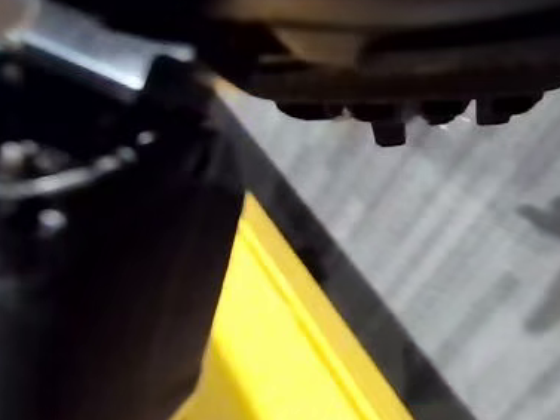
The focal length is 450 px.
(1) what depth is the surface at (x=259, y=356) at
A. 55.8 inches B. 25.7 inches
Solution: B
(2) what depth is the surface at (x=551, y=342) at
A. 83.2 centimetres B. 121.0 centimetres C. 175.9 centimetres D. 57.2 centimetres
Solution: D
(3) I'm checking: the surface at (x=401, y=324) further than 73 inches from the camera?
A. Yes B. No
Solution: B
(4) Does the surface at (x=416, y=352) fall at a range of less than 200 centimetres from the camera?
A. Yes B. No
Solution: A
